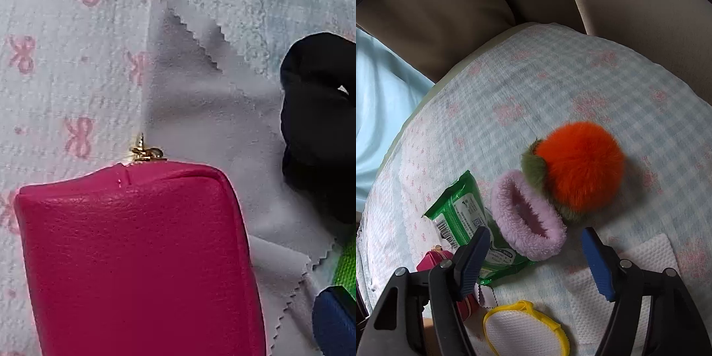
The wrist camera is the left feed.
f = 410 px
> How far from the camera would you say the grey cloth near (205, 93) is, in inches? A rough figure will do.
Depth: 6 in.
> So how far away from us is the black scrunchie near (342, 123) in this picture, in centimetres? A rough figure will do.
Its depth is about 13 cm.
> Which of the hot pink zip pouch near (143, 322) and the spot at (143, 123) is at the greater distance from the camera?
the spot at (143, 123)
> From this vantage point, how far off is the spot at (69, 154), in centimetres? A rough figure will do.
The depth is 15 cm.
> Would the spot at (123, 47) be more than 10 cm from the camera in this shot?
Yes
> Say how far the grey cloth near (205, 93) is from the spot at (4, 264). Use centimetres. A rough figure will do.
Around 10 cm, point to point.
